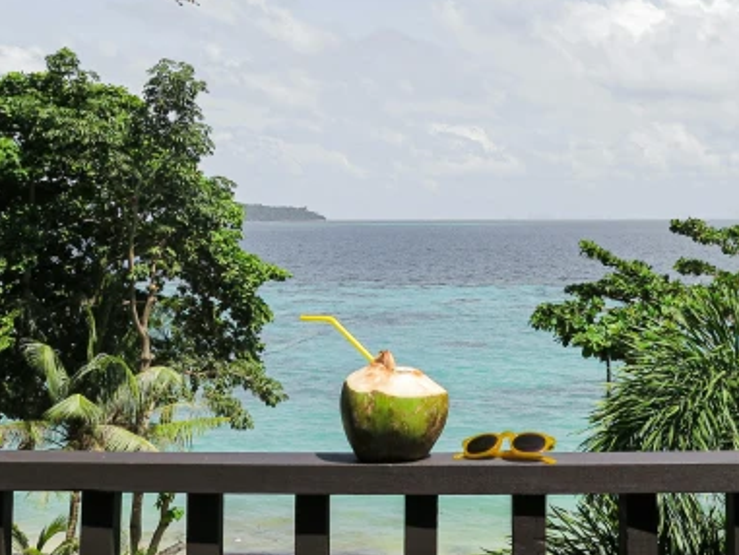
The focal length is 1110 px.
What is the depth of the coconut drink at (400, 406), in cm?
134.3
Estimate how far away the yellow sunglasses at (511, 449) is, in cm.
135.6
